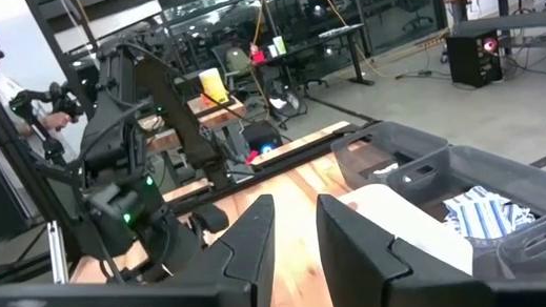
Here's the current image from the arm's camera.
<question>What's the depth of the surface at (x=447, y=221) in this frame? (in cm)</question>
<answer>Depth: 45.8 centimeters.</answer>
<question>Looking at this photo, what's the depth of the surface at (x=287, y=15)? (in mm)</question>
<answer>4288 millimeters, roughly.</answer>
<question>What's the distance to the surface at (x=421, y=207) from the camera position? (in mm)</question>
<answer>Around 530 millimeters.</answer>
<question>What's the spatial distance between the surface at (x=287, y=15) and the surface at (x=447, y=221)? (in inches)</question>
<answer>My estimate is 166.8 inches.</answer>
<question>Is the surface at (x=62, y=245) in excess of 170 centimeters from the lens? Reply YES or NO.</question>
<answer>NO.</answer>
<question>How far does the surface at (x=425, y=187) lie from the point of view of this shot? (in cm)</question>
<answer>About 53.1 centimeters.</answer>
